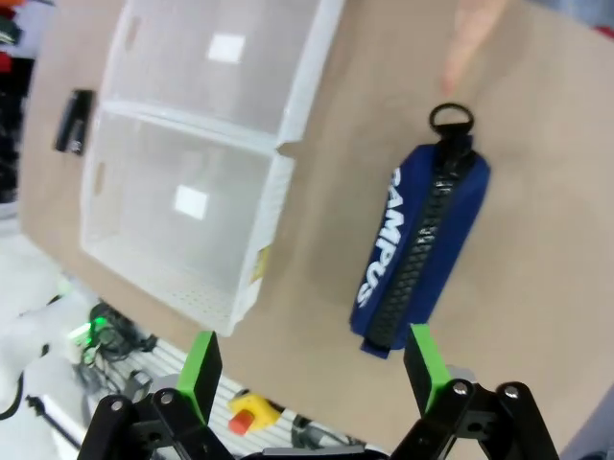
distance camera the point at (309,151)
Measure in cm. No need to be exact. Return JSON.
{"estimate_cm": 38}
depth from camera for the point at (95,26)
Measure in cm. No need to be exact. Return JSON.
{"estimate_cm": 47}
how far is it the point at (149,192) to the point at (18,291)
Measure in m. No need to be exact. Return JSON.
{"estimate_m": 1.74}
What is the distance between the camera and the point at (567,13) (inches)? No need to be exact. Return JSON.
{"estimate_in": 10}
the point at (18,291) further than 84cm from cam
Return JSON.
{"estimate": true}
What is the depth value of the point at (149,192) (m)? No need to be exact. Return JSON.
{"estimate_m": 0.47}
